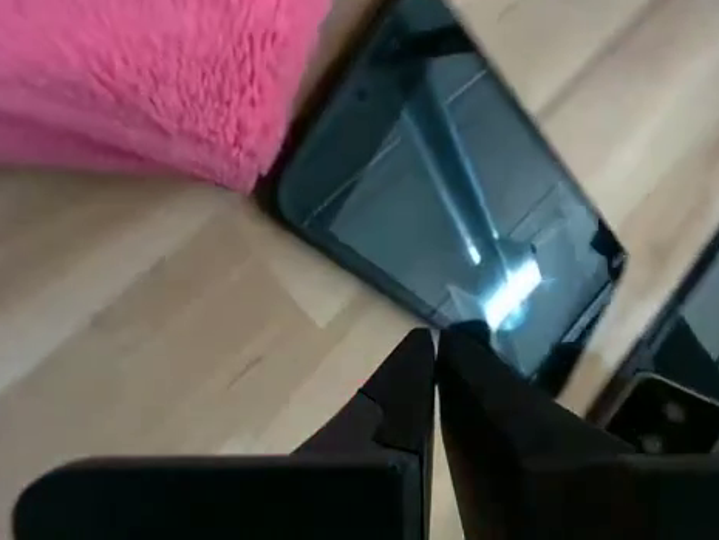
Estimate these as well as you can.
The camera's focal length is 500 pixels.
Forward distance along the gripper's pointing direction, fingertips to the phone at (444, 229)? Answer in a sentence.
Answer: It's 67 millimetres.
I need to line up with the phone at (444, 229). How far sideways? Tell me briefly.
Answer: 7 millimetres right, more or less.
